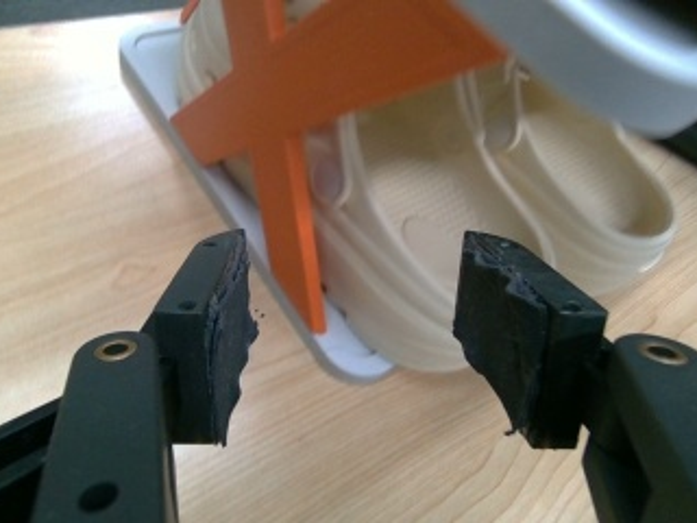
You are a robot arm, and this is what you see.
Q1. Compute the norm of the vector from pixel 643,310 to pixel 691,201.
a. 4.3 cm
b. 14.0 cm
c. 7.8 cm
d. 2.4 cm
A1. b

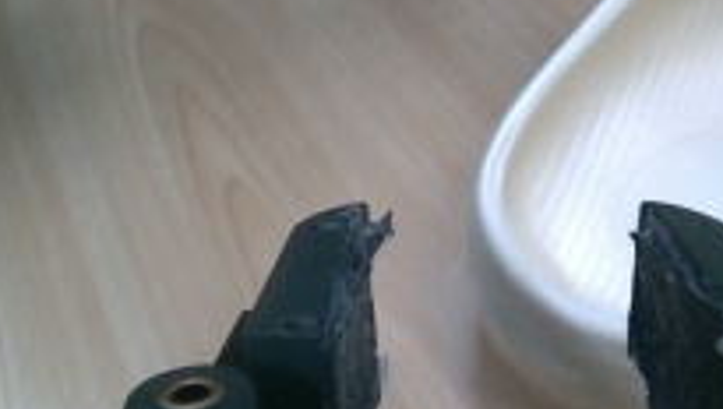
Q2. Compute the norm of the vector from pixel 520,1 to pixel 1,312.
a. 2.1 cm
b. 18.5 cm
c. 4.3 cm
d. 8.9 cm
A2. b

